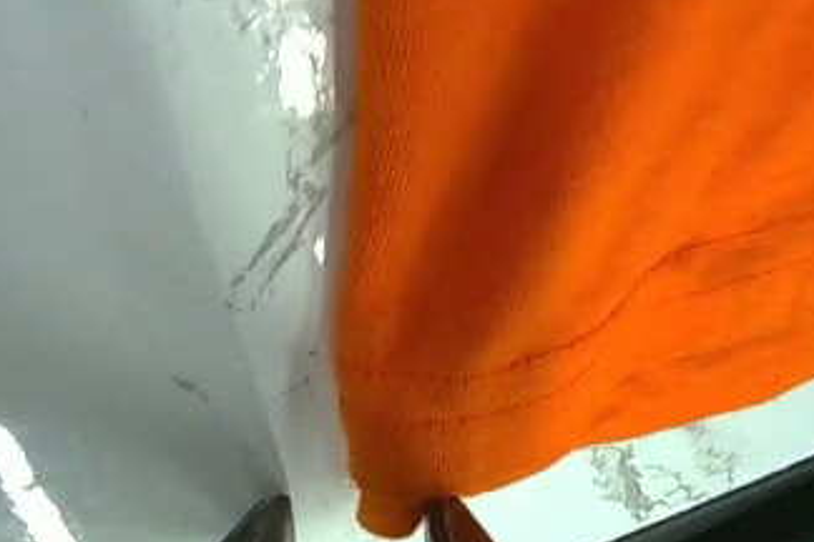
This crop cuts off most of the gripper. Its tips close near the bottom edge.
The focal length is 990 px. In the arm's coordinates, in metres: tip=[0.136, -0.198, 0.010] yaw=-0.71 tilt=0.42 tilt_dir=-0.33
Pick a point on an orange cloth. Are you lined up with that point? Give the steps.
Orange cloth: at (759, 89)
Going straight down, the gripper lands at: (352, 518)
Offset right in the picture ≈ 0.056 m
Offset up in the picture ≈ 0.059 m
Picture right, in the arm's axes = (cos(yaw), sin(yaw)) = (cos(-0.71), sin(-0.71)) = (0.758, -0.652)
Picture up, in the arm's axes = (-sin(yaw), cos(yaw)) = (0.652, 0.758)
Move = offset right × picture right + offset up × picture up = 0.056 × (0.758, -0.652) + 0.059 × (0.652, 0.758) = (0.081, 0.008) m
New position = tip + move = (0.136, -0.198) + (0.081, 0.008) = (0.217, -0.190) m
Distance to move = √(0.081² + 0.008²) = 0.081 m
Lined up (within 0.02 m)? 0.081 ≥ 0.02, so no
